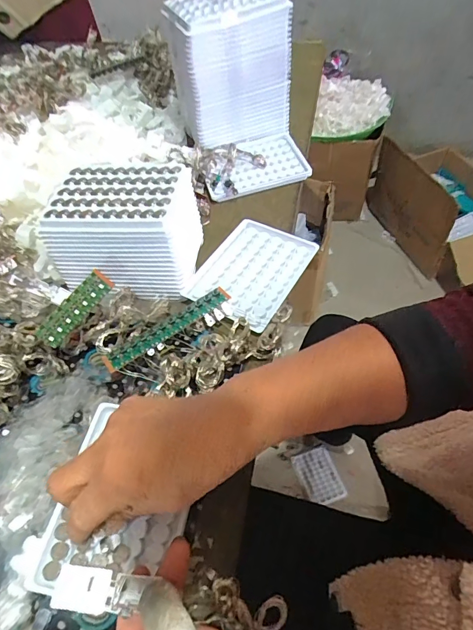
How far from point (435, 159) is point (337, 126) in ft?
1.209

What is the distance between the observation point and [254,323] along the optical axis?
37.0 cm

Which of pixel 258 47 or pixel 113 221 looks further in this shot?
pixel 258 47

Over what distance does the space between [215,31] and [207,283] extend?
28.4 cm

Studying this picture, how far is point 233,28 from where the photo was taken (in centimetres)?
44.5

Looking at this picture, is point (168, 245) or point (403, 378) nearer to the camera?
point (403, 378)

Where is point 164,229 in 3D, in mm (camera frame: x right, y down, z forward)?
(-63, -75, 344)

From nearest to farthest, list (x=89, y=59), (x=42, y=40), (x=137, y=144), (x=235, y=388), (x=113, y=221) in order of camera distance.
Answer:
1. (x=235, y=388)
2. (x=113, y=221)
3. (x=137, y=144)
4. (x=89, y=59)
5. (x=42, y=40)

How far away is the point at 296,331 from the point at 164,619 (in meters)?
1.007

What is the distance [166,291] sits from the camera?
397mm

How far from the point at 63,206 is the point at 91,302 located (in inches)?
3.95

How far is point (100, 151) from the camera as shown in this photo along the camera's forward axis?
1.556ft

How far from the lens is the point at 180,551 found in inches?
9.12

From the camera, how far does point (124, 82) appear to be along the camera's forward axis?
63.9cm

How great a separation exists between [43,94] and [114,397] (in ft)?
1.361

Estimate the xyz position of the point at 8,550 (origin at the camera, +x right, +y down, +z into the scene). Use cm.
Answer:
(-15.9, 16.4, 27.3)

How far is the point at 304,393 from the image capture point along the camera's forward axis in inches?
9.90

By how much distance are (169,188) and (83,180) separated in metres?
0.092

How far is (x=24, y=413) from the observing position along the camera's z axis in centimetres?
33.2

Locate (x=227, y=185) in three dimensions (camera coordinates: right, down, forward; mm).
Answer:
(-10, -157, 480)

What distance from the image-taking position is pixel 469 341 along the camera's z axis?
0.908 feet

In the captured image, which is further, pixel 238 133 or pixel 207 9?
pixel 238 133

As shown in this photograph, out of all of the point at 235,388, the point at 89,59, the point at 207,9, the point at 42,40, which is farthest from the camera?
the point at 42,40
